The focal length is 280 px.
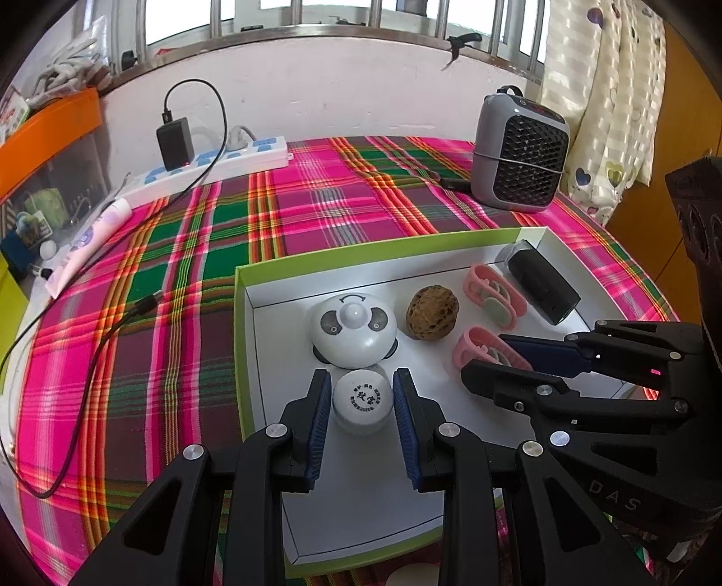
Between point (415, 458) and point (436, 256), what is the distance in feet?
0.453

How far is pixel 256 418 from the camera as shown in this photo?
108 mm

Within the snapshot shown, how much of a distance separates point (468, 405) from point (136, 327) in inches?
8.67

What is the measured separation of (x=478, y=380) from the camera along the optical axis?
12.3 cm

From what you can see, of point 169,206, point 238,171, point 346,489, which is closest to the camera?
point 346,489

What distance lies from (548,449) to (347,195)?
0.865ft

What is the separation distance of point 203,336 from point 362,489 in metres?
0.124

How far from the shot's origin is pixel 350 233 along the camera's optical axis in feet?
0.721

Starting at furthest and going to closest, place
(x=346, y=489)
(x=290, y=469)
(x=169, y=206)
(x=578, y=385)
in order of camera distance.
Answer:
(x=169, y=206) > (x=578, y=385) > (x=346, y=489) > (x=290, y=469)

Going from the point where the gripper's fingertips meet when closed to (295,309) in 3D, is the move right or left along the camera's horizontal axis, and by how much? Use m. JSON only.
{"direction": "left", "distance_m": 0.040}

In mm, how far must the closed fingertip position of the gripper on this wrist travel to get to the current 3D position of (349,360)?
11

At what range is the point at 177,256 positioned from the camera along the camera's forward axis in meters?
0.197

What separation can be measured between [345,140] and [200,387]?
0.418m

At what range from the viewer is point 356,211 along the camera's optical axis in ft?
0.800

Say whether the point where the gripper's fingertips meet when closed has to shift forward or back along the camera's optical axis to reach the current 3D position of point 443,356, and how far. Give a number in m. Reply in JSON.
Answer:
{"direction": "forward", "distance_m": 0.020}

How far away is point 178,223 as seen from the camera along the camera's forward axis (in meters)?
0.232

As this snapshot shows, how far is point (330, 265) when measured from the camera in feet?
0.519

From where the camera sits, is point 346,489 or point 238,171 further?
point 238,171

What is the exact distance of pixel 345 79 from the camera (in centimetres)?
37.1

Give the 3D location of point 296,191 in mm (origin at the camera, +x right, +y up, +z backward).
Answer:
(-68, 120, -267)

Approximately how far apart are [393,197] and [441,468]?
256 millimetres

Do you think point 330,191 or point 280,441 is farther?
point 330,191

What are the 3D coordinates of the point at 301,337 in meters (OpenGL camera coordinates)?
(-0.033, -0.018, -0.153)

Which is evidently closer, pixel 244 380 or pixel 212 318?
pixel 244 380

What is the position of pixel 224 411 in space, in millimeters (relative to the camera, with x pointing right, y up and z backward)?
(-70, -54, -123)

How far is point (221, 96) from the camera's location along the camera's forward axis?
12.78 inches

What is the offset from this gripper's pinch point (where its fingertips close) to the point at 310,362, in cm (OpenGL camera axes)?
(-2.6, 0.5, -1.3)
